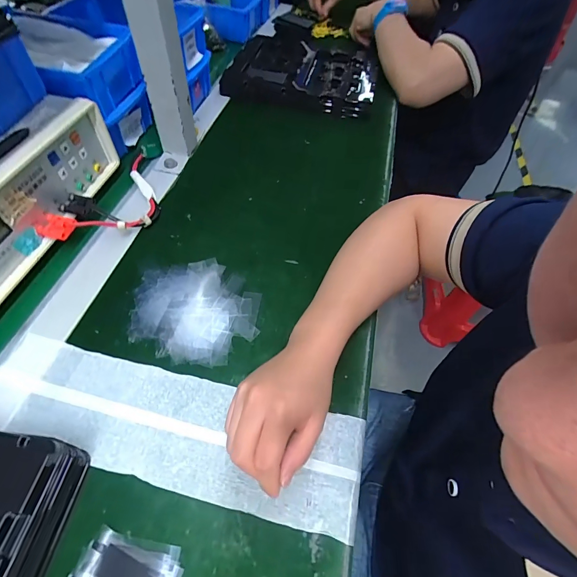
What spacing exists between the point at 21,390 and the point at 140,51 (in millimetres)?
380

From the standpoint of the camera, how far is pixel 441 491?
0.269 meters

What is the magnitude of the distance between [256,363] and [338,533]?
0.153 meters

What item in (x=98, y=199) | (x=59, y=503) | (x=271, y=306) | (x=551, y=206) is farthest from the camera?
(x=98, y=199)

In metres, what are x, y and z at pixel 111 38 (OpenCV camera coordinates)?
(-0.232, -0.328, 0.440)

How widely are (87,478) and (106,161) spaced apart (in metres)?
0.368

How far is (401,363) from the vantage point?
1.337 metres

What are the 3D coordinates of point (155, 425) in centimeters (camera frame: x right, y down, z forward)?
(-11.6, 11.9, 29.2)

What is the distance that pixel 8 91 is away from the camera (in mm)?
335

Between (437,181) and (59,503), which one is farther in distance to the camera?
(437,181)

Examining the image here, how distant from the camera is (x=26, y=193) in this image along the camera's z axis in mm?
341

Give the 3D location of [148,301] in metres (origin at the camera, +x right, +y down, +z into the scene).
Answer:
(-0.150, 0.014, 0.360)

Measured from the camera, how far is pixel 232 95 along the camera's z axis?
0.589 metres

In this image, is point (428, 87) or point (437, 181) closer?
point (428, 87)

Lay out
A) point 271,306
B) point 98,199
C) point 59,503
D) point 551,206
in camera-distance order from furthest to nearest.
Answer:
point 98,199
point 271,306
point 551,206
point 59,503

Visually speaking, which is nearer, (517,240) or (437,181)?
(517,240)

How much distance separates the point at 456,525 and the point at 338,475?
8.9cm

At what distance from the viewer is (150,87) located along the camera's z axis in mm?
417

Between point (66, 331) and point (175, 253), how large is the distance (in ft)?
0.453

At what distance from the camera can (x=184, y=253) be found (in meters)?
0.400

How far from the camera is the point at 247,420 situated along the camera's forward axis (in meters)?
0.244

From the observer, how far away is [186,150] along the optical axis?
488mm

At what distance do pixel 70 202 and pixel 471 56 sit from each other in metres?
0.668
